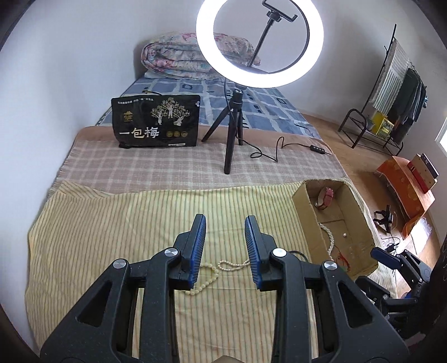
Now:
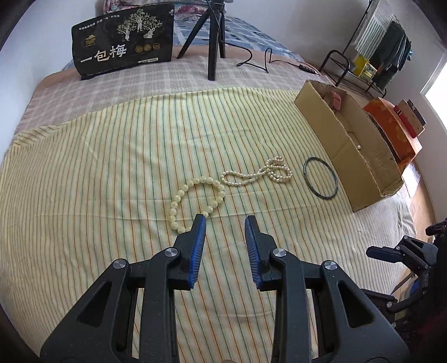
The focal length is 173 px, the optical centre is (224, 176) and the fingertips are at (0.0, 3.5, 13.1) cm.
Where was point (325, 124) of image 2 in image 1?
[309, 224]
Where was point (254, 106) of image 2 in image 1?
[255, 205]
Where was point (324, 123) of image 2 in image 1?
[309, 223]
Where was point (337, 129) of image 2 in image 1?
[316, 230]
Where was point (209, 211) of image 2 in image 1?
[206, 284]
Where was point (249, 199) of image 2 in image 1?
[234, 280]
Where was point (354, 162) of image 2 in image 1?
[324, 258]
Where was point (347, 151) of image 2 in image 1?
[320, 248]
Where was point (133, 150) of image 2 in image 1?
[162, 235]
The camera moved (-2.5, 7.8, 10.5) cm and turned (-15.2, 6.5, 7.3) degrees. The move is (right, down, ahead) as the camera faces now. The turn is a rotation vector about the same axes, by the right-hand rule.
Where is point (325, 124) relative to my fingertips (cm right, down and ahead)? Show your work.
Same point in image 1: (309, 224)
Lens distortion: too large to triangulate
Estimated depth ~ 24.9 cm
Right of the camera ~ 17.2 cm
Down from the camera ~ -8.9 cm
From the fingertips = (right, down, depth) - fingertips = (17.2, -8.9, 24.9) - (0.0, 3.5, 13.1) = (17.2, -12.4, 11.8) cm
Between the fingers? no
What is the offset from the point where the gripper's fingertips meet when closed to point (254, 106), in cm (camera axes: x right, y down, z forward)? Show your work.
Same point in image 1: (255, 205)
Lens distortion: too large to triangulate
Estimated depth ~ 27.6 cm
Right of the camera ~ 5.3 cm
Down from the camera ~ -12.1 cm
From the fingertips = (right, down, depth) - fingertips = (5.3, -12.1, 27.6) - (0.0, 3.5, 13.1) = (5.3, -15.6, 14.5) cm
Between the fingers? no
